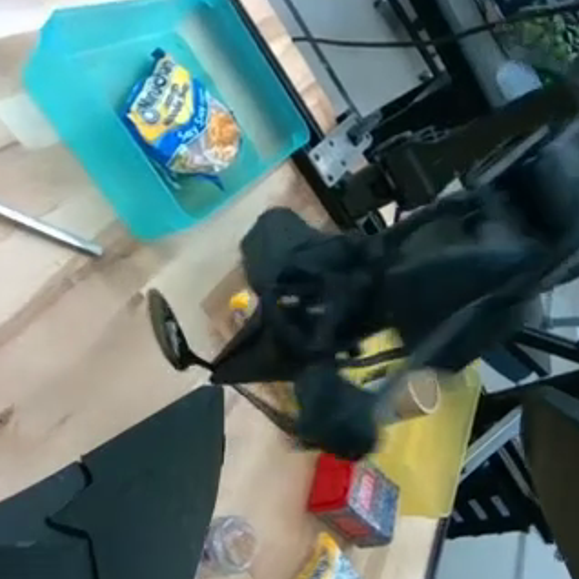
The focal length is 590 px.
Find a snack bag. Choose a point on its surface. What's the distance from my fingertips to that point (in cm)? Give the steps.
Where the fingertips would meet: at (380, 409), depth: about 11.0 cm
Snack bag: at (181, 121), depth: about 54.2 cm
Ahead = object depth - fingertip depth = 54.2 - 11.0 = 43.2 cm
Right of the fingertips: about -14.3 cm
Down from the fingertips: about -18.9 cm
Total distance = sqrt(ahead^2 + right^2 + down^2) = sqrt(43.2^2 + (-14.3)^2 + (-18.9)^2) = 49.3 cm
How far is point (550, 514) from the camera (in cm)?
9.7
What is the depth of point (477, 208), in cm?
32.3
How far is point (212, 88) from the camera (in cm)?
65.1
